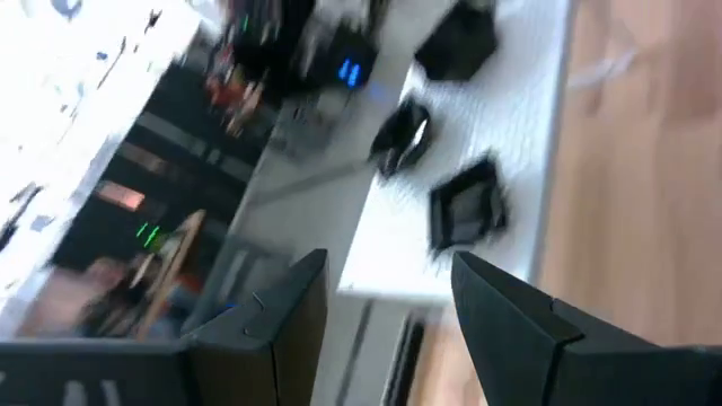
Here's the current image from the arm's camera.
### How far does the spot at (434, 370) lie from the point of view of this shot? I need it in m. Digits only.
0.42

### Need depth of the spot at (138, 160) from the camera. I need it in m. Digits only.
3.86

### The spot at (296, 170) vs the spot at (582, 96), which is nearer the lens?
spot at (582, 96)

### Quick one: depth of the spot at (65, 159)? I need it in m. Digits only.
3.52

